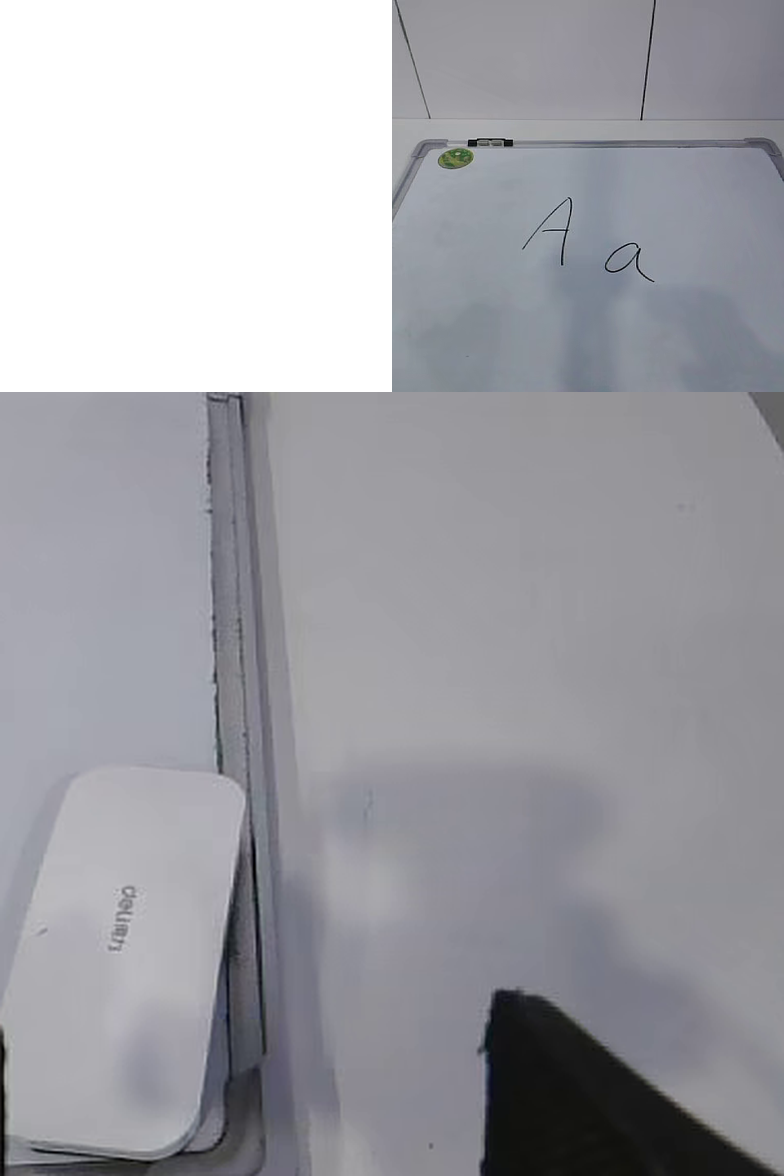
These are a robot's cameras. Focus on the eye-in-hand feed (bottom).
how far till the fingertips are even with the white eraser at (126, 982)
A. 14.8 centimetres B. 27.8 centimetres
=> A
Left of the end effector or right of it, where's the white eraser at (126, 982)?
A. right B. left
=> B
